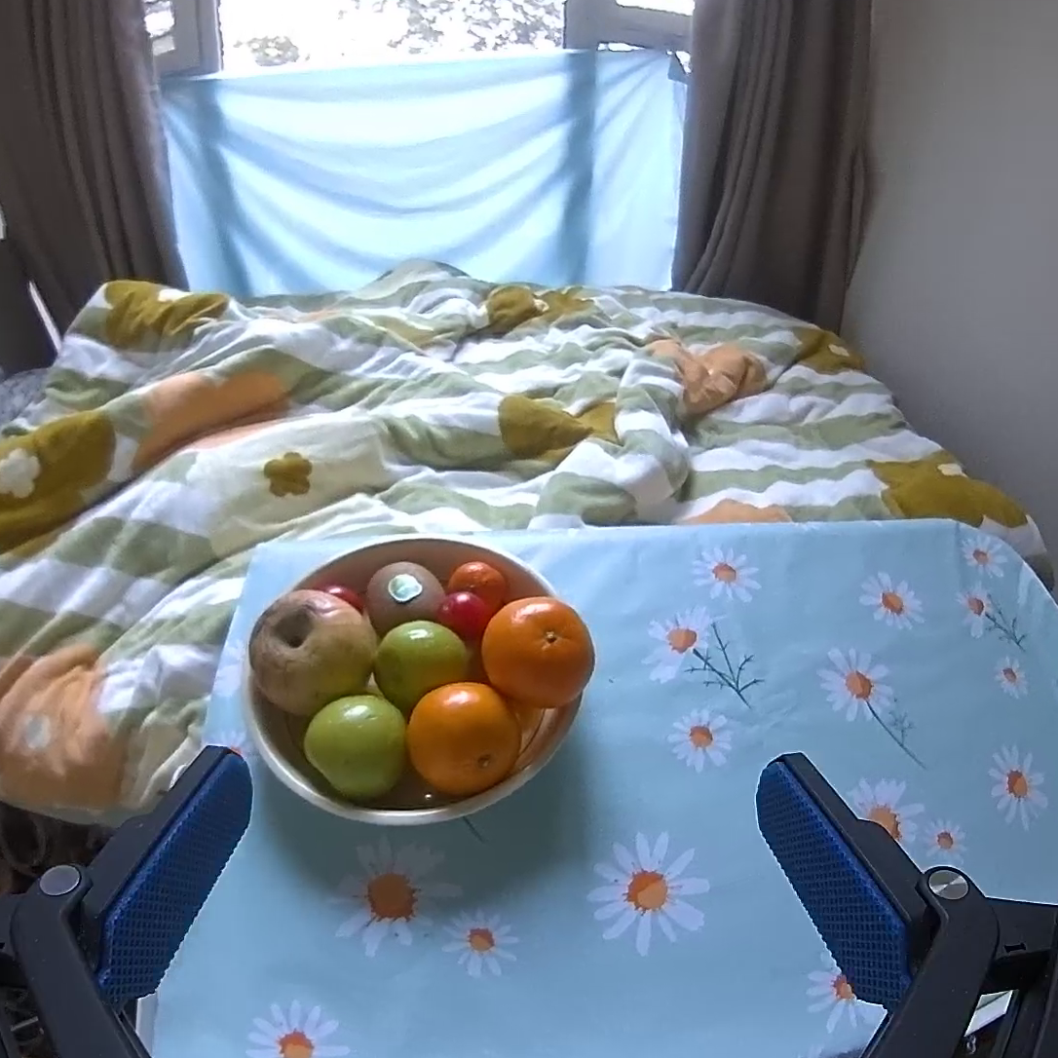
Drawing a vertical line through the wrinkled brown apple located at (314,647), how many of the fruit located at (536,647) and the wrinkled brown apple lie strictly to its left in the picture: one or none? Answer: none
If you numbered the wrinkled brown apple and the fruit located at (536,647) from left to right, which would get number 1: the wrinkled brown apple or the fruit located at (536,647)? Answer: the wrinkled brown apple
If this photo were printed as a transparency, would the cream round ceramic bowl located at (276,731) appear on the right or left when viewed face-up? Answer: left
